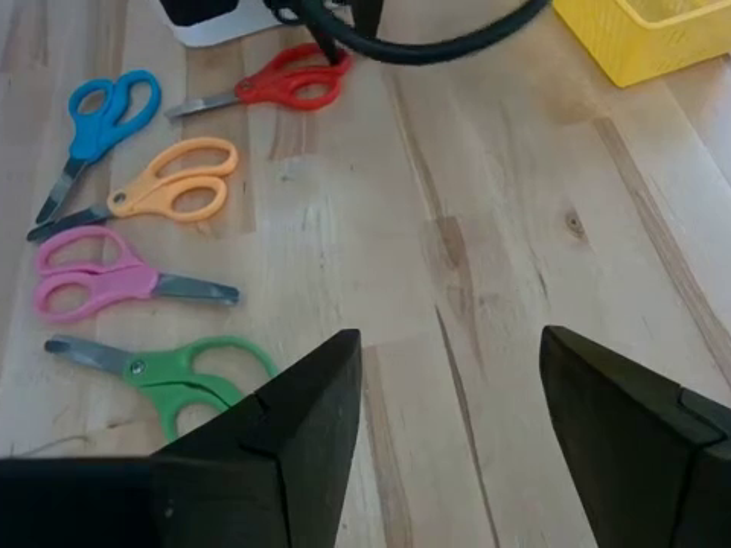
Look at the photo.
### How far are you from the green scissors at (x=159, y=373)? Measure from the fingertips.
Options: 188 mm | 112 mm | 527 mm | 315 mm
188 mm

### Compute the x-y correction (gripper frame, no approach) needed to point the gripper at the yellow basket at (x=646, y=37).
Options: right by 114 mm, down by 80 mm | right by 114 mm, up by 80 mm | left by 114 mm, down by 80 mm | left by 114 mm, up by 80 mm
right by 114 mm, up by 80 mm

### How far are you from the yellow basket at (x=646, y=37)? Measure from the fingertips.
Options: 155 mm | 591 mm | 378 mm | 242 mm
242 mm

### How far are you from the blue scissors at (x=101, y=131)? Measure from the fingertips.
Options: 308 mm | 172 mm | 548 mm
308 mm

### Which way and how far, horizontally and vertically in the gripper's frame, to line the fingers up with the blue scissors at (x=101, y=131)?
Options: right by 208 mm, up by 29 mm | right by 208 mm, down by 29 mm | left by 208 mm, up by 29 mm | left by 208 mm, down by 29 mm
left by 208 mm, up by 29 mm

